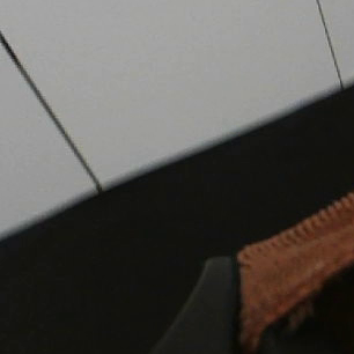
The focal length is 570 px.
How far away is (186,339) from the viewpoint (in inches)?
3.38

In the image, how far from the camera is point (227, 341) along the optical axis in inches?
3.36

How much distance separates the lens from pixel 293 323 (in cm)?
8.8

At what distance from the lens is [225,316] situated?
92mm

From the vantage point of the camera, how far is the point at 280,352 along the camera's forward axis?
0.267 ft
